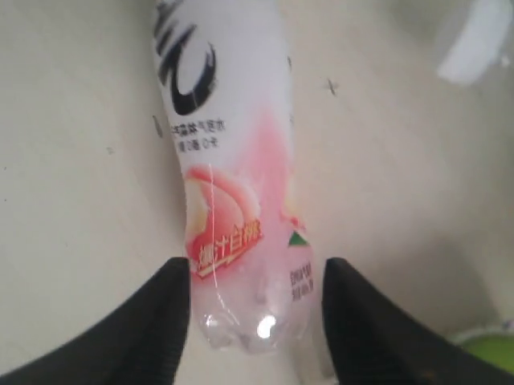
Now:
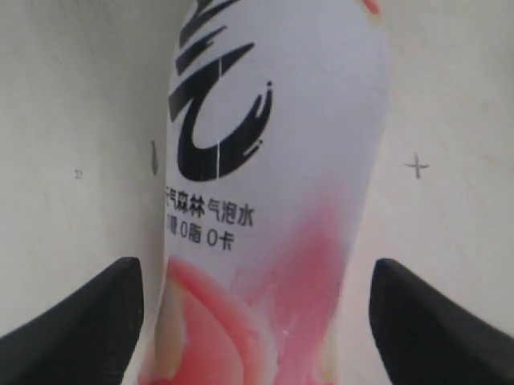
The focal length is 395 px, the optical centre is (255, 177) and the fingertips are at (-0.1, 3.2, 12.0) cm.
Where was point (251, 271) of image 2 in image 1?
[231, 155]
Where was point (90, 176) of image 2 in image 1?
[118, 148]
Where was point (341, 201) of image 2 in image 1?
[273, 105]
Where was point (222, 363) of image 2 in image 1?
[229, 211]
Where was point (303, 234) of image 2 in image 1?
[254, 128]
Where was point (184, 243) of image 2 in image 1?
[191, 153]
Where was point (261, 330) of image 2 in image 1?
[246, 187]
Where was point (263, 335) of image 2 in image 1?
[247, 190]
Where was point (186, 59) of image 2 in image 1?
[161, 44]
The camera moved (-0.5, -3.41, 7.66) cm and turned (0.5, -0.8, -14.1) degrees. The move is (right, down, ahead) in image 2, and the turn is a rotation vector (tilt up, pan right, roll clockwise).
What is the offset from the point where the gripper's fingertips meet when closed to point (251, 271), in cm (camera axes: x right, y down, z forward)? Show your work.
Same point in image 1: (231, 155)
Lens distortion: small
With the camera's turn undone = (231, 155) rotated by (-0.5, 0.8, 14.1) degrees = (242, 154)
Shift in y = 154 − 271 = -117 px
Pixels from centre = 154 − 177 = -23 px
Depth = (focal length × move down − pixels from centre × move ahead) / shift = (395 × (-3.41) − (-23) × 7.66) / (-117) = (-1346.95 − (-176.18)) / (-117) = -1170.77 / (-117) = 10.0 cm
Right of the camera = (x − centre x) × depth / focal length = (251 − 255) × 10.0 / 395 = -0.1 cm
Down from the camera = (y − centre y) × depth / focal length = (271 − 177) × 10.0 / 395 = 2.4 cm
From the fingertips = (right, down, depth) − fingertips = (-0.1, 2.4, 10.0) − (-0.1, 3.2, 12.0) = (0.0, -0.8, -2.0) cm
Between the fingers? maybe
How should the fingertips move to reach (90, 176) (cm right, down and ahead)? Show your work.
Same point in image 1: (118, 148)
Lens distortion: small
With the camera's turn undone = (118, 148) rotated by (-0.5, 0.8, 14.1) degrees = (135, 120)
Shift in y = 120 − 176 = -56 px
Pixels from centre = 120 − 177 = -57 px
Depth = (focal length × move down − pixels from centre × move ahead) / shift = (395 × (-3.41) − (-57) × 7.66) / (-56) = (-1346.95 − (-436.62)) / (-56) = -910.33 / (-56) = 16.3 cm
Right of the camera = (x − centre x) × depth / focal length = (90 − 255) × 16.3 / 395 = -6.8 cm
Down from the camera = (y − centre y) × depth / focal length = (176 − 177) × 16.3 / 395 = 0.0 cm
From the fingertips = (right, down, depth) − fingertips = (-6.8, 0.0, 16.3) − (-0.1, 3.2, 12.0) = (-6.7, -3.2, 4.3) cm
Between the fingers? no
